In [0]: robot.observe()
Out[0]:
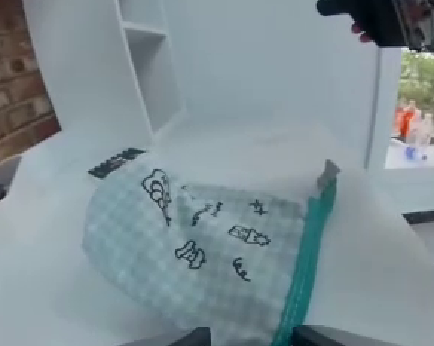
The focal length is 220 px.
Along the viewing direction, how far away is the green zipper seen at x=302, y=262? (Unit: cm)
about 13.1 centimeters
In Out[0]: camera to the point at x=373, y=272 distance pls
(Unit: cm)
about 12.2 centimeters
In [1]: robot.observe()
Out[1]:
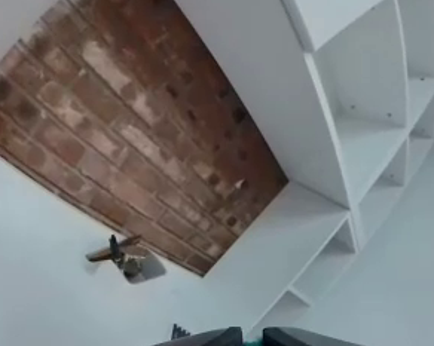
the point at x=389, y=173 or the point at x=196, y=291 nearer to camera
the point at x=196, y=291
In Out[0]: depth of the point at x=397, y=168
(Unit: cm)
about 88.9 centimeters
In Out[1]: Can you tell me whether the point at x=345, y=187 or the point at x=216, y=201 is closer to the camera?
the point at x=345, y=187
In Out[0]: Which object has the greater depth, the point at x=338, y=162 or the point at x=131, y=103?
the point at x=131, y=103
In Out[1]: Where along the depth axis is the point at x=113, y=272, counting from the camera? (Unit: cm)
about 42.0 centimeters
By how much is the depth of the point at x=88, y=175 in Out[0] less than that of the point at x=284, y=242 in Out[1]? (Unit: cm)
16.7 centimeters
